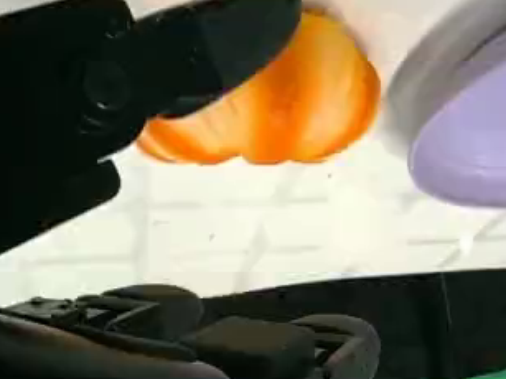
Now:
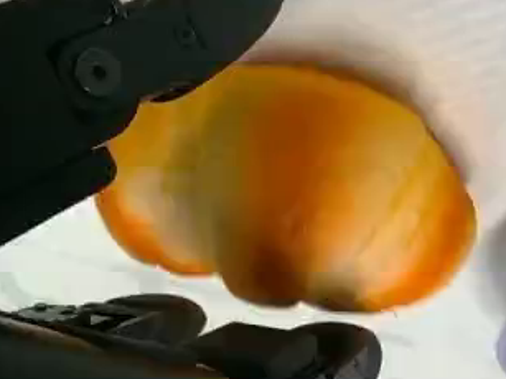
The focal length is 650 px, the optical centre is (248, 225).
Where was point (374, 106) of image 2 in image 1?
[313, 22]
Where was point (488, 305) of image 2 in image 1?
[394, 143]
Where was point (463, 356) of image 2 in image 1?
[381, 196]
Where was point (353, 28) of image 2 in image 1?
out of view
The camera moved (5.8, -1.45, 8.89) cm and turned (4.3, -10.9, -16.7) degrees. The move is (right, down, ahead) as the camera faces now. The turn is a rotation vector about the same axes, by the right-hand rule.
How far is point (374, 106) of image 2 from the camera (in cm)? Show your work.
Same point in image 1: (313, 22)
Lens distortion: small
Without the rotation = (313, 22) rotated by (-4.3, 10.9, 16.7) degrees = (489, 112)
Parallax in x = 489 − 374 = 115 px
Pixels from centre = 489 − 248 = 241 px
Depth = (focal length × move right − pixels from centre × move ahead) / parallax = (650 × 5.8 − 241 × 8.89) / 115 = (3770 − 2142.49) / 115 = 1627.51 / 115 = 14.2 cm
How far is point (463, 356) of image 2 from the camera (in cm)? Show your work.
Same point in image 1: (381, 196)
Lens distortion: small
Without the rotation = (381, 196) rotated by (-4.3, 10.9, 16.7) degrees = (511, 305)
Parallax in y = 305 − 356 = -51 px
Pixels from centre = 305 − 225 = 80 px
Depth = (focal length × move down − pixels from centre × move ahead) / parallax = (650 × (-1.45) − 80 × 8.89) / (-51) = (-942.5 − 711.2) / (-51) = -1653.7 / (-51) = 32.4 cm
